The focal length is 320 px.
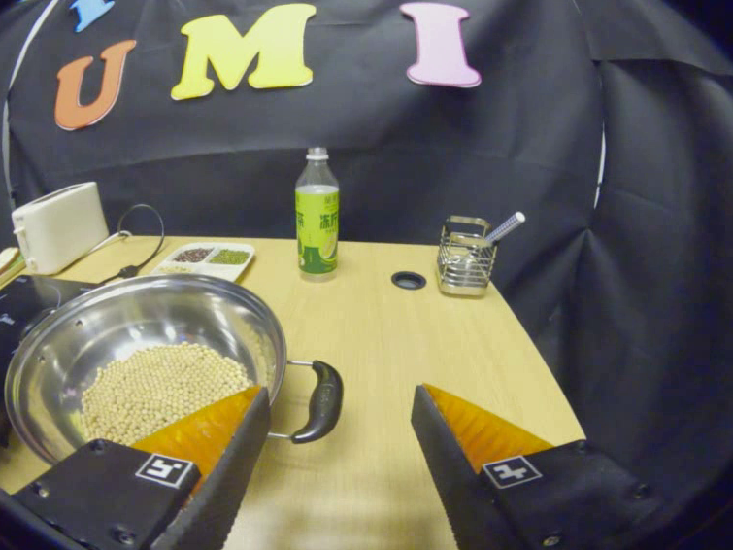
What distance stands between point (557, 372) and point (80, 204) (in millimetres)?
1347

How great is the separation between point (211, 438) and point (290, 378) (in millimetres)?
206

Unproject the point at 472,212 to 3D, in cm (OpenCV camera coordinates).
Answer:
(26.0, -17.1, 71.6)

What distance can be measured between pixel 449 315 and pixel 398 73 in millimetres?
586

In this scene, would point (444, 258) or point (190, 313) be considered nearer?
point (190, 313)

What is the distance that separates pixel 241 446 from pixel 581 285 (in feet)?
3.02

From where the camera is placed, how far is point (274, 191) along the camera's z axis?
0.67 meters

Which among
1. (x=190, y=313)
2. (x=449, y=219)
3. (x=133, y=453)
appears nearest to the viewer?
(x=133, y=453)

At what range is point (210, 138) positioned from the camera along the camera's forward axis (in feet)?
1.95

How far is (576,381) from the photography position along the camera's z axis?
2.277 feet

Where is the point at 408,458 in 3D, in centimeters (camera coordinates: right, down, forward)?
(3.8, 16.9, 21.2)

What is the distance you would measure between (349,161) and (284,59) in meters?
0.33

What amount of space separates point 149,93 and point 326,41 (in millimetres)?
463

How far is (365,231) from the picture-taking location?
732 millimetres

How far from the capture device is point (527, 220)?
720mm

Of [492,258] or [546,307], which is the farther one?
[546,307]

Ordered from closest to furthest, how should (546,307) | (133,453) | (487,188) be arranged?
(133,453) < (487,188) < (546,307)

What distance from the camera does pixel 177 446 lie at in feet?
0.26

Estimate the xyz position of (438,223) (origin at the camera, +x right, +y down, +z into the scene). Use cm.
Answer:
(17.5, -14.1, 72.9)

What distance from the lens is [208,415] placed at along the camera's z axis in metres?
0.10

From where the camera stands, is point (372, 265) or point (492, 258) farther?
point (372, 265)

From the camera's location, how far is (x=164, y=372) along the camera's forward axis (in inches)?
9.86

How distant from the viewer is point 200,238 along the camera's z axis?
0.58 metres
